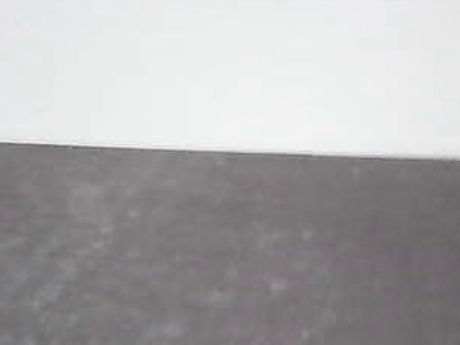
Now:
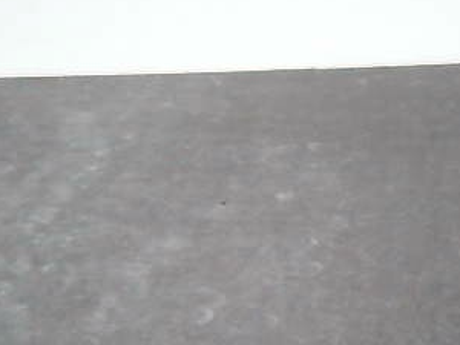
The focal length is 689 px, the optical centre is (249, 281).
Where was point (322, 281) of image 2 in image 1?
out of view
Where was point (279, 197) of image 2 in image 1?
[273, 286]
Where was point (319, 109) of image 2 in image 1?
[314, 197]
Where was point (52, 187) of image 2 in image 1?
[59, 263]
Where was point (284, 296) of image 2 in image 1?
out of view
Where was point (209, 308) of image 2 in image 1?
out of view
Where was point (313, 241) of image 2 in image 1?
[304, 334]
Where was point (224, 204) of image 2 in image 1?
[222, 291]
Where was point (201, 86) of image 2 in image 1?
[203, 165]
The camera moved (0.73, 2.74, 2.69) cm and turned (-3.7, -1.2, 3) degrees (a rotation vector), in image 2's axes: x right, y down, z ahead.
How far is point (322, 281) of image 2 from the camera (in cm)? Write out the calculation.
Same point in image 1: out of view, so can't triangulate
Estimated depth ≈ 37.4 cm
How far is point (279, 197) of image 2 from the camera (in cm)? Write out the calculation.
Same point in image 1: (273, 286)
Lens distortion: small
Corrected for the turn = (273, 286) rotated by (3.7, 1.2, -3) degrees = (287, 240)
Disparity in y = 240 − 197 = 43 px
Pixels from centre = 240 − 281 = -41 px
Depth = (focal length × move down − pixels from centre × move ahead) / disparity = (689 × 2.74 − (-41) × 2.69) / 43 = (1887.86 − (-110.29)) / 43 = 1998.15 / 43 = 46.5 cm
